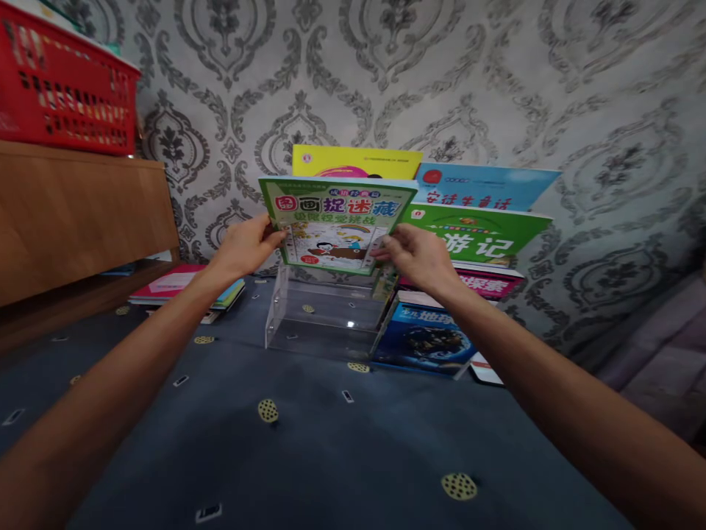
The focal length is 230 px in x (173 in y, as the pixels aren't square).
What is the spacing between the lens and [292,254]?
0.40 m

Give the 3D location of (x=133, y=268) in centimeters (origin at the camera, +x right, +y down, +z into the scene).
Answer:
(-64.6, 1.3, 57.6)

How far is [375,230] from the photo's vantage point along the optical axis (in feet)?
1.07

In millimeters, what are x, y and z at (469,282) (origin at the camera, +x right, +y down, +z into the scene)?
(163, 33, 377)

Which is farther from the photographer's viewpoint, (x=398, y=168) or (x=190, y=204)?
(x=190, y=204)

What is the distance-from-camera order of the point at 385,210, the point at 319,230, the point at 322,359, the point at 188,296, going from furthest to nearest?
the point at 322,359, the point at 319,230, the point at 385,210, the point at 188,296

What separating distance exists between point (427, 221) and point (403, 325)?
0.695ft

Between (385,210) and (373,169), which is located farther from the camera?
(373,169)

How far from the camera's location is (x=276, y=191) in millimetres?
254

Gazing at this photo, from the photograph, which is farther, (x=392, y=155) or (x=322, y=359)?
(x=322, y=359)

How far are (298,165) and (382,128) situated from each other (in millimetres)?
332

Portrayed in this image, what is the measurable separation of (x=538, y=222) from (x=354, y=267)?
9.82 inches

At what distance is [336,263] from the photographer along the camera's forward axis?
16.14 inches

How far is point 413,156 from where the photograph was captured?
337 mm

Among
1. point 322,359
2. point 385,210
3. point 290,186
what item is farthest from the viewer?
point 322,359

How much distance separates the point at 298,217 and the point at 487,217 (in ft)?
0.81

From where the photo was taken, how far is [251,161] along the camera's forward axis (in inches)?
22.32

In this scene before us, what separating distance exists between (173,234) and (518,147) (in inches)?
37.42

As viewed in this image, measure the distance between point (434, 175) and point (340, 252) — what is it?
19.2 centimetres

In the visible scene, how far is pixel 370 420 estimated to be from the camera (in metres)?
0.35

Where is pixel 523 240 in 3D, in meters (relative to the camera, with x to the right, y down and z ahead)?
(0.228, -0.046, 0.372)

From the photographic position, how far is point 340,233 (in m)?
0.33

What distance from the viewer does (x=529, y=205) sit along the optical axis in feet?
1.26
